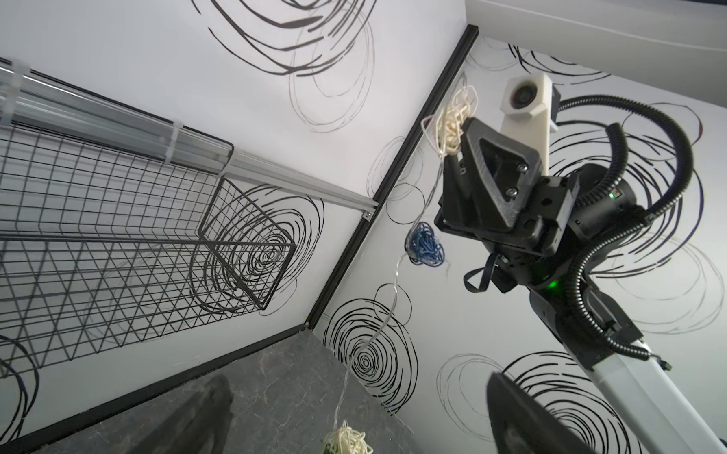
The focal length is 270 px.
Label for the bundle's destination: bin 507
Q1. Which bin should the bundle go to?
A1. Bin 507

Q2. distance from camera to the spot at pixel 55,102, in centimetres? Roughly is fine.
A2. 21cm

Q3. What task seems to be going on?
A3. Handling tangled bundles of string

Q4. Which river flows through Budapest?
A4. The Danube flows through Budapest.

Q5. Where along the depth axis is the cream ball seen at 347,444, counting from the camera, in centimetres? Roughly is fine.
A5. 19cm

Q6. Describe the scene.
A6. A black and white robot arm with a camera on it reaches in from the right, in a space with white walls covered in black and grey circle patterns. Tangled bundles of cream and blue strands are in view, and a black wire basket is on the left. The floor is dark grey.

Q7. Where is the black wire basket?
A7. The black wire basket is next to the white wall with circle patterns.

